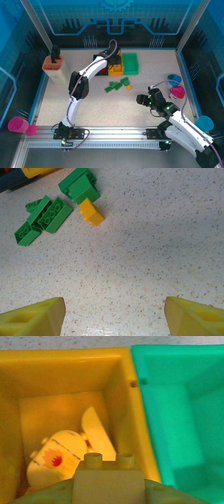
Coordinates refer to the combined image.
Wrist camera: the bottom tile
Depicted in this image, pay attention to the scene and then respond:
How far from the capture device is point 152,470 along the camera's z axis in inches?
5.41

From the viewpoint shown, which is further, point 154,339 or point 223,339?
point 223,339

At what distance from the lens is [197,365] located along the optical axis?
0.642 ft

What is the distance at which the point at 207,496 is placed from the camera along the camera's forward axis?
0.664 ft

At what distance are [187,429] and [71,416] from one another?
15.3 centimetres

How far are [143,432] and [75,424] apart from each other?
9.2 cm

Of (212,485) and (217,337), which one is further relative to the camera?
(217,337)

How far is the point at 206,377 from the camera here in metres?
0.216

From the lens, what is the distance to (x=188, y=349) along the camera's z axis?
173mm

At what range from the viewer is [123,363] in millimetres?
152

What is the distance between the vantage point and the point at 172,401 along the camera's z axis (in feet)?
0.801

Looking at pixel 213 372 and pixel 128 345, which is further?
pixel 128 345

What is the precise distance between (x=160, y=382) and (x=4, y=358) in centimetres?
17.1

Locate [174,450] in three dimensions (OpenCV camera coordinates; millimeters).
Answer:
(79, 39, 230)

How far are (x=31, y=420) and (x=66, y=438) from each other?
0.055 meters

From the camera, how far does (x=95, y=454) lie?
8.3 centimetres

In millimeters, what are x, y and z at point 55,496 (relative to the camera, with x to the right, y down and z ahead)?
(-23, 31, 70)

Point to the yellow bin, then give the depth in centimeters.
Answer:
(51, 359), 13.8 centimeters
